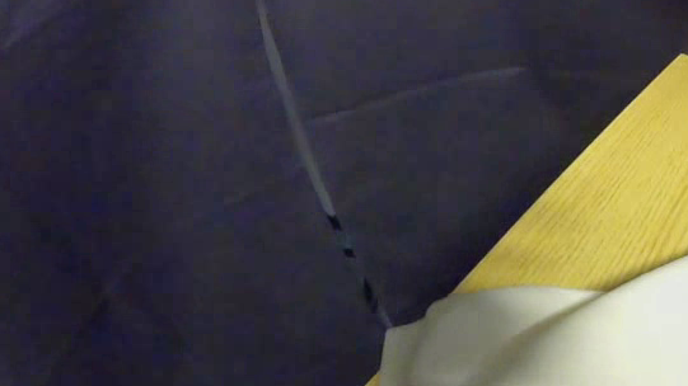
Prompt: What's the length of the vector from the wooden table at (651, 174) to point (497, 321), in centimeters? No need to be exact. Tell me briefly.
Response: Looks like 16 cm.

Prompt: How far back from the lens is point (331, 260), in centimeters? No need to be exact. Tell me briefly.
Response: About 48 cm.

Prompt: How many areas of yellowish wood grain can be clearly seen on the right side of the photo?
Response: Just one

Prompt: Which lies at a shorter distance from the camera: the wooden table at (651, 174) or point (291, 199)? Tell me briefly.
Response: Looks like the wooden table at (651, 174).

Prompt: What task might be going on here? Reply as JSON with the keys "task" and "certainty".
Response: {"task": "handling or arranging fabric on a surface", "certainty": "low"}

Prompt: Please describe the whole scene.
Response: A dark, bluish-black, cloth-like material with faint creases fills most of the view, and a thin pale strip with a few black marks runs down it. On the right is a yellowish wood-grain surface, partly covered at the bottom by something smooth and off-white.

